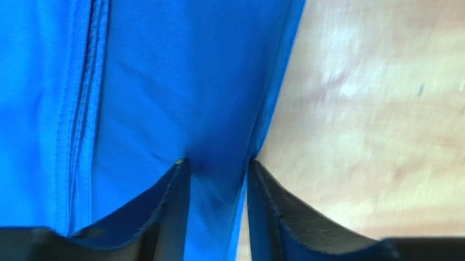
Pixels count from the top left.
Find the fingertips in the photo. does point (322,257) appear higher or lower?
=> Lower
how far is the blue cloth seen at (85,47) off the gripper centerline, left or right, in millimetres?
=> Left: 51 mm
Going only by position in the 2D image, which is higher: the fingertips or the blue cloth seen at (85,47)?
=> The blue cloth seen at (85,47)
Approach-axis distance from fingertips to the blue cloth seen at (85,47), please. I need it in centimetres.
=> Around 2.5 cm
